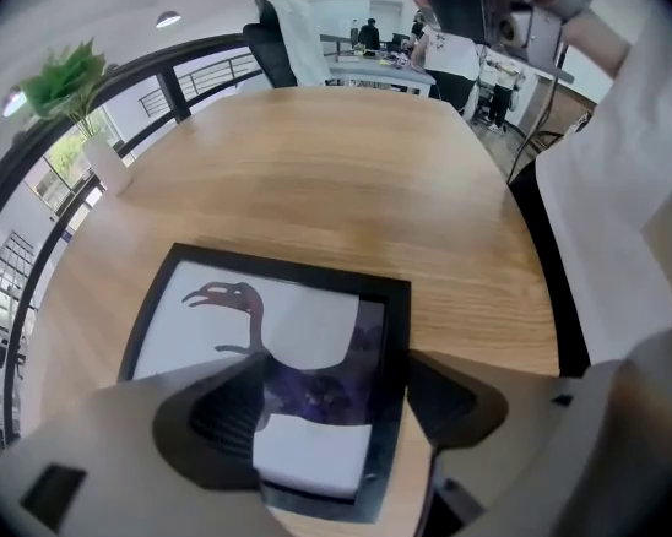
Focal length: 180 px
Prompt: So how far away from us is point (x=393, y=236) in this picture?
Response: That's 15.6 centimetres.

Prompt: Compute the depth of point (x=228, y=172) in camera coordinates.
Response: Looks like 20.9 centimetres.

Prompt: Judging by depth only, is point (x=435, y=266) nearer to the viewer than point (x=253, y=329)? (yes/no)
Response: No.

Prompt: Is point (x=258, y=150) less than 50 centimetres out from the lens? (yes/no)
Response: Yes.

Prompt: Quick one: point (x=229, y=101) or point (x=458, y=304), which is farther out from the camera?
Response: Point (x=229, y=101), it's more distant.

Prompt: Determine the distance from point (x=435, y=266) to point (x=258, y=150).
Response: 27.8 centimetres or so.

